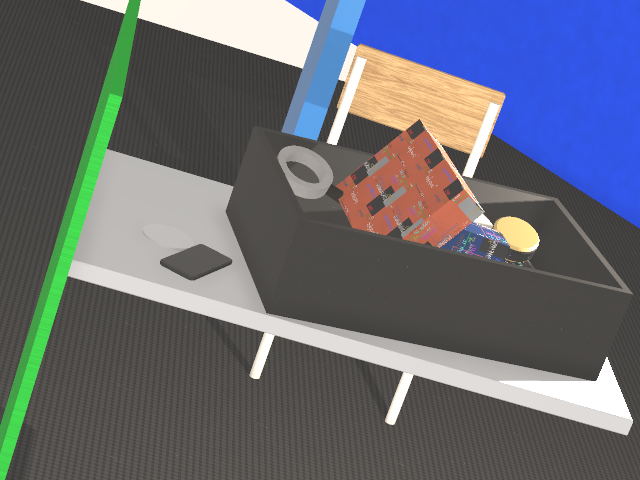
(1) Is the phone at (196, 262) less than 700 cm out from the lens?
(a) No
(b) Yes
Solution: b
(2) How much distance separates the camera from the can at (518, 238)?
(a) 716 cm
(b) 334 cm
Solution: b
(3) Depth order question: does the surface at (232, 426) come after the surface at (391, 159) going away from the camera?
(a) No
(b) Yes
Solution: b
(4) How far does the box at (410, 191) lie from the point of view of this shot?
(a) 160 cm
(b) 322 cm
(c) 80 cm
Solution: b
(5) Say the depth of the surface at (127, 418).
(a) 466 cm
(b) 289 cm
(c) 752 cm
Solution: a
